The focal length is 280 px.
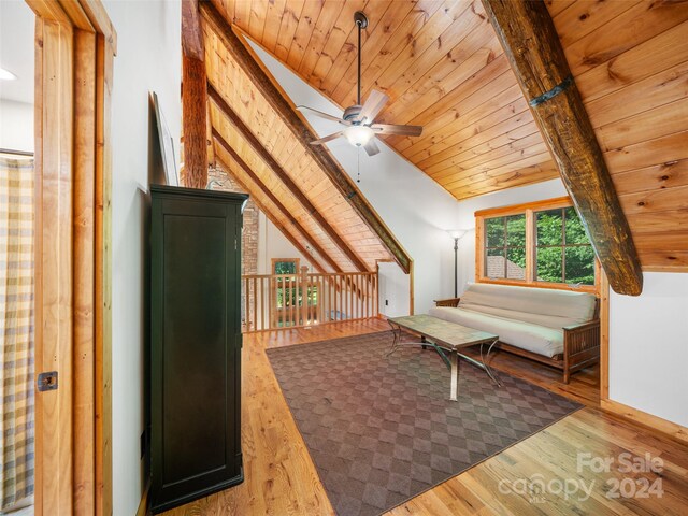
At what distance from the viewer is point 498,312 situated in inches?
148

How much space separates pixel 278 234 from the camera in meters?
7.69

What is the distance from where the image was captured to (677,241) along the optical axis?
184 centimetres

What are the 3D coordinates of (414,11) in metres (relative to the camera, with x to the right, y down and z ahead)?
(0.55, -1.91, 2.19)

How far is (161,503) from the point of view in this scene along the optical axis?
1.38 m

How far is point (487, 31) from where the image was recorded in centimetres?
216

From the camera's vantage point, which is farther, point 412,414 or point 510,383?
point 510,383

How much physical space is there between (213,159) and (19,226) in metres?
6.10

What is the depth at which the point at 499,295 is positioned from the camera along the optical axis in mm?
3947

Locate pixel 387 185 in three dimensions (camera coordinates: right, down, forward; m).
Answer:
(0.65, -1.09, 4.25)

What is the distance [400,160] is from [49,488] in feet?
14.6

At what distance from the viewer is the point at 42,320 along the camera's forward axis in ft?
2.63

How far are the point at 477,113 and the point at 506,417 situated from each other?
9.30 ft

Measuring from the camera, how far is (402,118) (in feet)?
11.1

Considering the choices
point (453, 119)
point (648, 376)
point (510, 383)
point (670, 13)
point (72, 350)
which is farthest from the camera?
point (453, 119)

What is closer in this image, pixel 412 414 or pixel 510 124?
pixel 412 414

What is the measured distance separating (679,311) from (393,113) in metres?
3.03

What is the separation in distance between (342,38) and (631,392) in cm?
377

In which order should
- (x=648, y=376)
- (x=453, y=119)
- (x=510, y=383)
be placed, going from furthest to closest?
(x=453, y=119)
(x=510, y=383)
(x=648, y=376)

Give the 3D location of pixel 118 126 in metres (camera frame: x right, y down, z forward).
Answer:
(-0.84, -0.49, 1.06)

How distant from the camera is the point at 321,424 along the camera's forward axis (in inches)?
80.5

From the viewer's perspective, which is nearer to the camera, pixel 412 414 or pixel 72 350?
pixel 72 350

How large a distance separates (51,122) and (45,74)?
0.43ft
